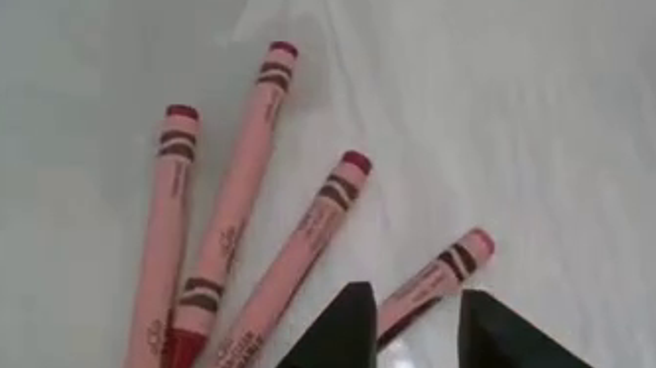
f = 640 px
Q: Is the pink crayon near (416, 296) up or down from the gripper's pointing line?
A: Down
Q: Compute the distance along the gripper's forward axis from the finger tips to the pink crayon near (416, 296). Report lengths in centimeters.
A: Approximately 5.7cm
